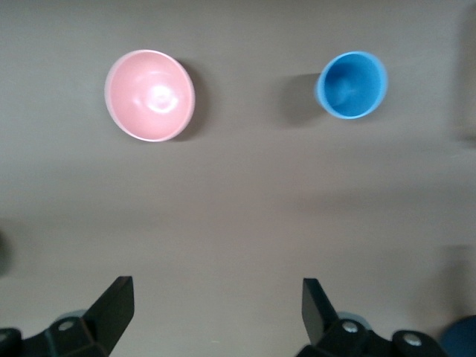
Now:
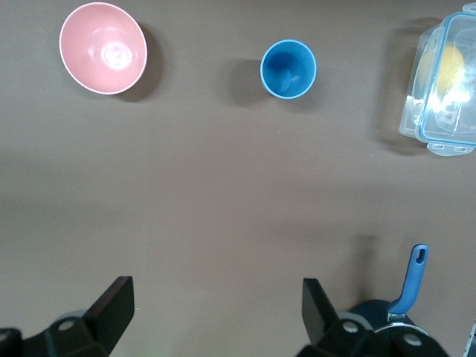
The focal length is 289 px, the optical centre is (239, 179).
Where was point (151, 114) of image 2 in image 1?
[203, 150]
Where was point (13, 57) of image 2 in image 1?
[66, 117]
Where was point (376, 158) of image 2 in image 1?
[460, 159]
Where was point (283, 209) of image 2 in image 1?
[356, 228]
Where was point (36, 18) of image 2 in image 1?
[81, 75]
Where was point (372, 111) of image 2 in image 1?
[449, 106]
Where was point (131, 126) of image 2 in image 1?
[185, 166]
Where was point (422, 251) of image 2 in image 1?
out of view
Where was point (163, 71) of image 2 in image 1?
[210, 103]
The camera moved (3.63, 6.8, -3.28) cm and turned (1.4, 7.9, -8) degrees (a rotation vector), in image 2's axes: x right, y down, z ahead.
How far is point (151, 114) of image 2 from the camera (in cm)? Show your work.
Same point in image 1: (203, 150)
Lens distortion: small
With the camera's turn undone = (203, 150) rotated by (-1.4, -7.9, 8) degrees = (166, 149)
Disparity in y = 149 - 114 = 35 px
Pixels from centre = 149 - 179 = -30 px
Depth = (focal length * move down - pixels from centre * move ahead) / disparity = (289 * 6.8 - (-30) * (-3.28)) / 35 = (1965.2 - 98.4) / 35 = 1866.8 / 35 = 53.3 cm
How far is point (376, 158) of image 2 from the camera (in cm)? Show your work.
Same point in image 1: (460, 159)
Lens distortion: small
With the camera's turn undone = (460, 159) rotated by (-1.4, -7.9, 8) degrees = (403, 193)
Disparity in y = 193 - 158 = 35 px
Pixels from centre = 193 - 179 = 14 px
Depth = (focal length * move down - pixels from centre * move ahead) / disparity = (289 * 6.8 - 14 * (-3.28)) / 35 = (1965.2 - (-45.92)) / 35 = 2011.12 / 35 = 57.5 cm
